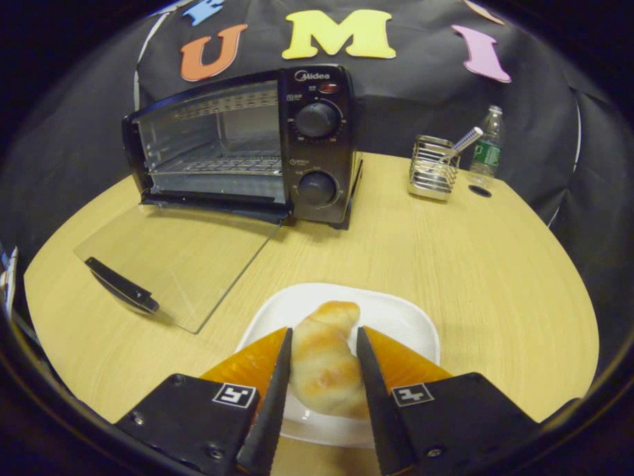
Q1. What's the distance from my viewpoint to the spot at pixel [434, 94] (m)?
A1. Looks like 0.446 meters.

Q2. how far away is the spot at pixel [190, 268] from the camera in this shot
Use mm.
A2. The spot at pixel [190, 268] sits about 213 millimeters away.

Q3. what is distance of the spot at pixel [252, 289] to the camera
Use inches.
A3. That's 7.6 inches.

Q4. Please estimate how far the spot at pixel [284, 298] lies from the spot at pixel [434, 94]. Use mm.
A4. Close to 701 millimeters.

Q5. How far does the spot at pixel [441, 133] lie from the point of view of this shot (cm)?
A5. Maybe 51.7 centimeters.

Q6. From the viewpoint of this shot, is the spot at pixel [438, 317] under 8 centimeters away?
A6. no

